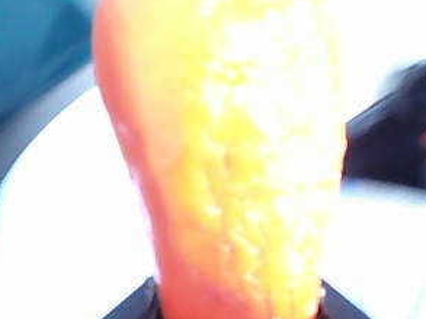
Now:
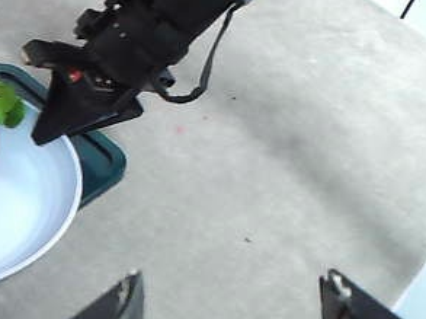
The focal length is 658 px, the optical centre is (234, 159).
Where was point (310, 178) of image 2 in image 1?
hidden
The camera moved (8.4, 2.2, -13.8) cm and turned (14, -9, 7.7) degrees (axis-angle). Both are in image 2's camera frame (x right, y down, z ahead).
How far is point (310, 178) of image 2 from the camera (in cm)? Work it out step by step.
Same point in image 1: hidden, so can't triangulate
Depth by eye: about 65.1 cm
